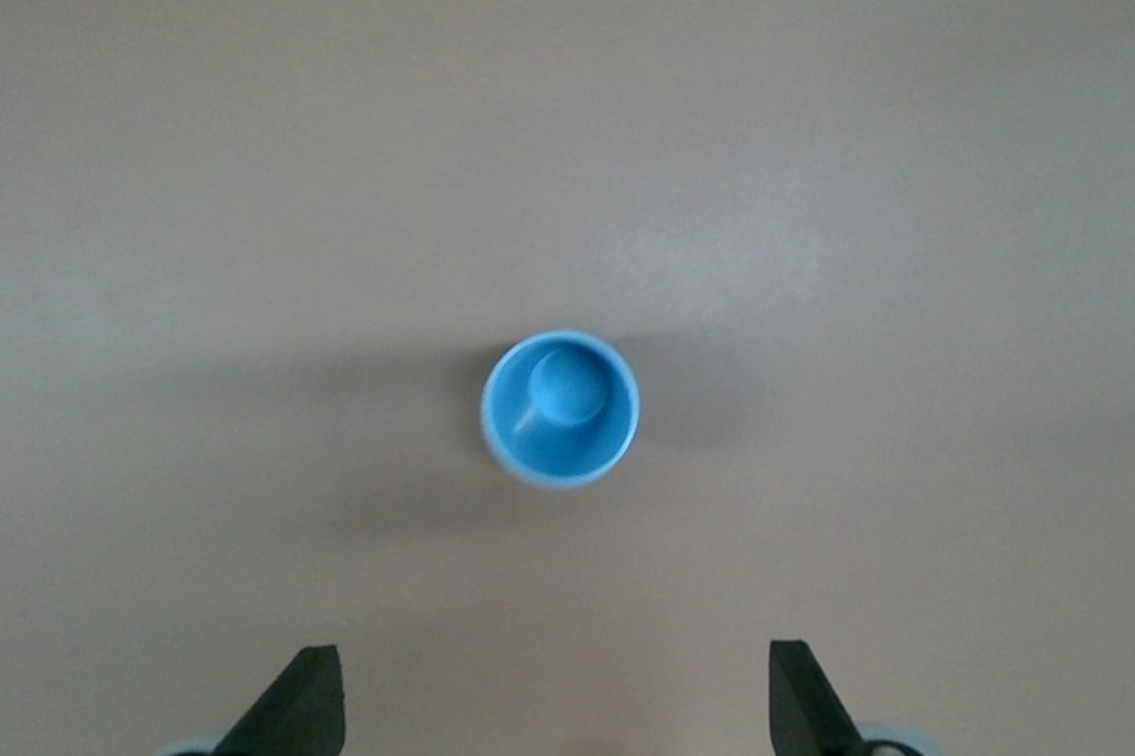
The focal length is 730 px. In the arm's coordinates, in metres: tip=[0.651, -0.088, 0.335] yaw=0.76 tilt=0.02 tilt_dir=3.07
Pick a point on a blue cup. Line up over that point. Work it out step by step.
Blue cup: at (559, 397)
Spot straight below the gripper: (587, 452)
Offset right in the image ≈ -0.020 m
Offset up in the image ≈ 0.024 m
Image right, in the arm's axes = (cos(yaw), sin(yaw)) = (cos(0.76), sin(0.76)) = (0.725, 0.689)
Image up, in the arm's axes = (-sin(yaw), cos(yaw)) = (-0.689, 0.725)
Move = offset right × image right + offset up × image up = -0.020 × (0.725, 0.689) + 0.024 × (-0.689, 0.725) = (-0.031, 0.004) m
New position = tip + move = (0.651, -0.088) + (-0.031, 0.004) = (0.620, -0.084) m
Distance to move = √((-0.031)² + 0.004²) = 0.031 m
Lined up already (within 0.02 m)? 0.031 ≥ 0.02, so no
